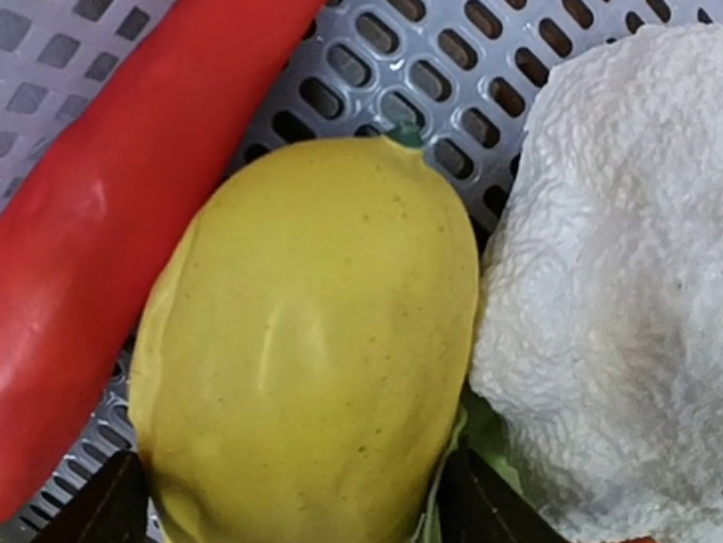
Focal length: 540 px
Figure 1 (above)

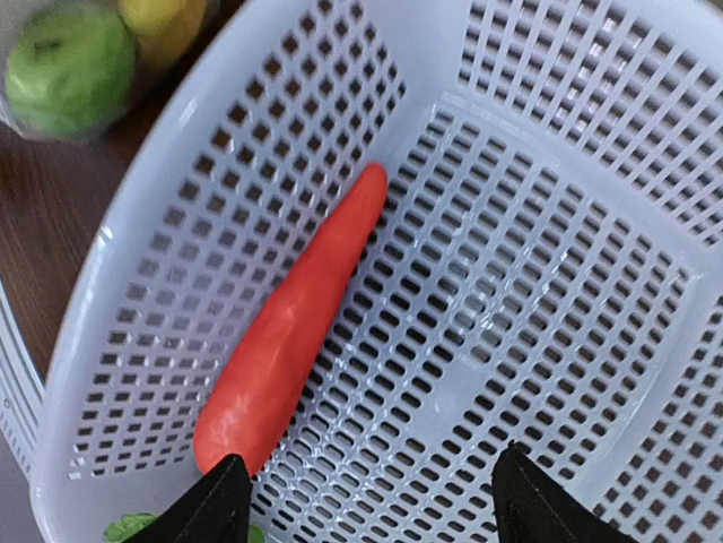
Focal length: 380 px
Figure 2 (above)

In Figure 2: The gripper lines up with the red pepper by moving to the left.
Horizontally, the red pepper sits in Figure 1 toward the left.
